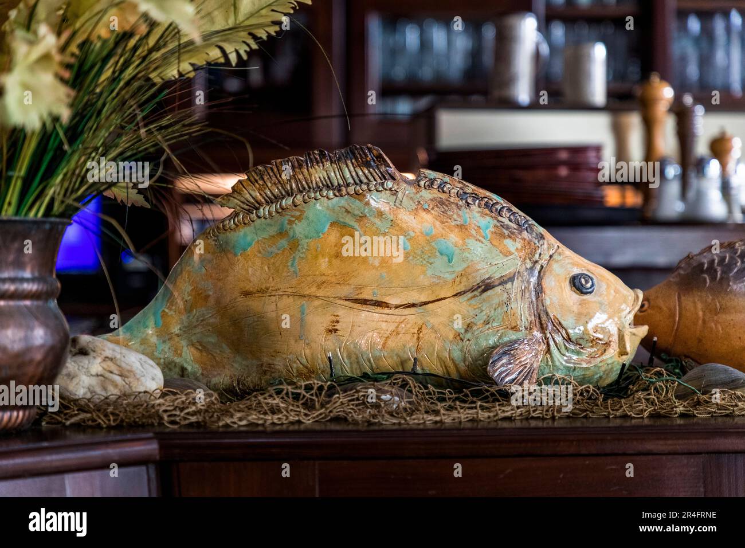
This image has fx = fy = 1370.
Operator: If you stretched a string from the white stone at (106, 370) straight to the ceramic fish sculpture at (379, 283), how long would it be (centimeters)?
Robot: 31.6 cm.
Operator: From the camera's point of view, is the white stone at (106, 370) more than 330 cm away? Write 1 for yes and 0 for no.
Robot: 0
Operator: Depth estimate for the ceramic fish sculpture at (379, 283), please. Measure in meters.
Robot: 1.537 m.
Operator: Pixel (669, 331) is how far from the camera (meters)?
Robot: 1.634 m.
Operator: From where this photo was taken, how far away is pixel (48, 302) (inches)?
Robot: 52.4 in.
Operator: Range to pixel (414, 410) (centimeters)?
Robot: 142.4 cm.
